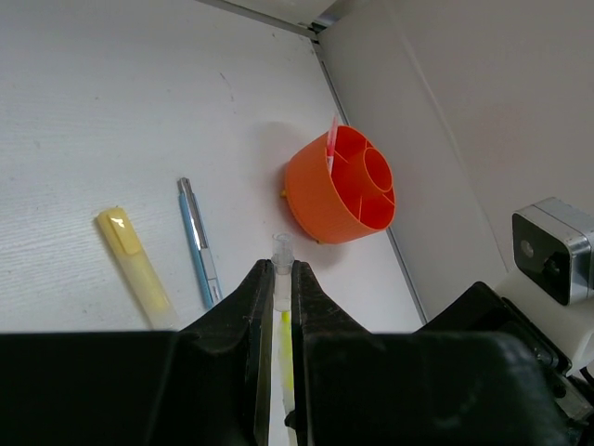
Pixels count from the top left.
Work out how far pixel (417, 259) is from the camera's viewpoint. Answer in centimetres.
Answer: 71.9 cm
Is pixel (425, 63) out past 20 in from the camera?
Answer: Yes
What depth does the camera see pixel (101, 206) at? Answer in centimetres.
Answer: 32.3 cm
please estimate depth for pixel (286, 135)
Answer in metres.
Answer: 0.546 m
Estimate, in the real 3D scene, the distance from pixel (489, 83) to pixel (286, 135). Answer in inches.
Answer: 14.0 in
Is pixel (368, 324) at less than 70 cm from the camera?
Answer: Yes
